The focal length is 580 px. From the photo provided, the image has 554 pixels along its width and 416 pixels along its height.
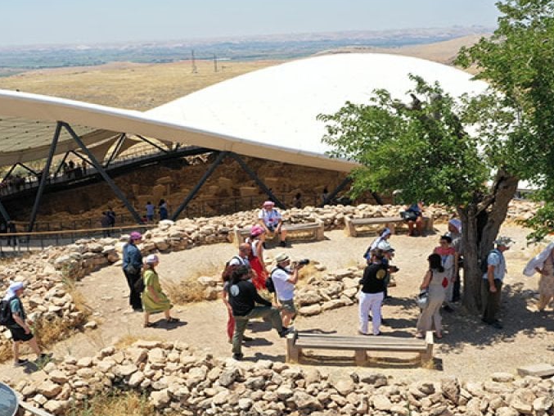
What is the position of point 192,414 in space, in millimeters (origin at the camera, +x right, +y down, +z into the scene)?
(-1238, 3028, 8333)

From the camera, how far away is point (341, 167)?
72.6 feet

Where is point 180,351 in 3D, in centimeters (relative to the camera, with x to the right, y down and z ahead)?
(-156, 232, 920)

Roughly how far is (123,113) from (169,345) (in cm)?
1200

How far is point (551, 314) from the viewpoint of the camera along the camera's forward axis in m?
10.9

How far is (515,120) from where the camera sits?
32.3 feet

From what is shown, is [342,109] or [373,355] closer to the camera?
[373,355]

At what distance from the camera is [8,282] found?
44.2 feet

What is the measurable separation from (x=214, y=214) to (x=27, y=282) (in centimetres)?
1222

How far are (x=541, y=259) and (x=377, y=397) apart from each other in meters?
4.37

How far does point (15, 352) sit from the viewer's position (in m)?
9.25

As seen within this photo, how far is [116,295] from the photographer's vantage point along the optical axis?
40.7 feet

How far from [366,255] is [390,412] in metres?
2.75

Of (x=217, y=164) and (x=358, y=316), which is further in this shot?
(x=217, y=164)

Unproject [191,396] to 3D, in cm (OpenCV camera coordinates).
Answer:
(-125, 277, 836)

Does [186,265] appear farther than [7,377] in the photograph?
Yes

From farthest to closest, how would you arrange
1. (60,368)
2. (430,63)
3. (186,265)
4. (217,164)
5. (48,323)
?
(430,63), (217,164), (186,265), (48,323), (60,368)

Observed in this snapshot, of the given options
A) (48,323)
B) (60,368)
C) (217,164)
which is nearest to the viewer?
(60,368)

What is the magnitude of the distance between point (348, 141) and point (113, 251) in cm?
674

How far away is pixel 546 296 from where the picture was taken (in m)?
10.9

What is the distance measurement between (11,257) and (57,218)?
5.47m

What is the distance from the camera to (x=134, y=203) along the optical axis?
2667cm

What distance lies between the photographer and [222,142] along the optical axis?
2069 cm
